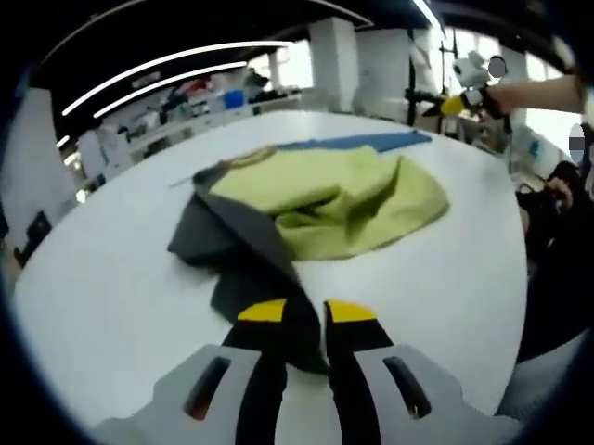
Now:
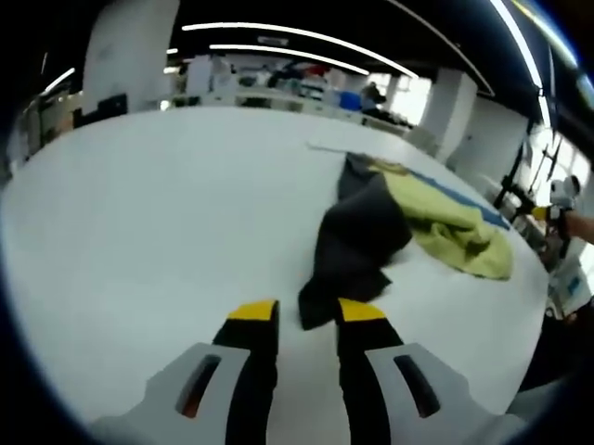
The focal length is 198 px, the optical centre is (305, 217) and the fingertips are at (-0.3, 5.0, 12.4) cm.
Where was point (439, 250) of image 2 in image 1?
[297, 251]
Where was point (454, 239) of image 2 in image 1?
[319, 221]
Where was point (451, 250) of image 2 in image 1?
[319, 239]
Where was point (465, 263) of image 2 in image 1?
[351, 243]
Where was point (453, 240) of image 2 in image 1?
[318, 223]
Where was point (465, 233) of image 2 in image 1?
[329, 204]
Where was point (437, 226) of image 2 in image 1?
[281, 221]
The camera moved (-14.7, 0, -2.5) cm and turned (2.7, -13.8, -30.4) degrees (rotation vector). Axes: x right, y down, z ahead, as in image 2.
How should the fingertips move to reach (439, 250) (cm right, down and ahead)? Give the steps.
Match in image 1: (297, 251)
Lens distortion: too large to triangulate
Depth ≈ 20.2 cm
Right of the camera ≈ 16.7 cm
Down from the camera ≈ 4.1 cm
Offset = (right, down, depth) - fingertips = (16.7, 4.1, 20.2) - (-0.3, 5.0, 12.4) = (17.0, -0.9, 7.8) cm
Would the fingertips close on that exact spot? no
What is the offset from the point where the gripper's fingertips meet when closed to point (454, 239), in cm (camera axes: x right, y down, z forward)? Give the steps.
Match in image 1: (319, 221)
Lens distortion: too large to triangulate
Depth ≈ 20.6 cm
Right of the camera ≈ 19.8 cm
Down from the camera ≈ 2.9 cm
Offset = (right, down, depth) - fingertips = (19.8, 2.9, 20.6) - (-0.3, 5.0, 12.4) = (20.1, -2.1, 8.2) cm
Would the fingertips close on that exact spot? no
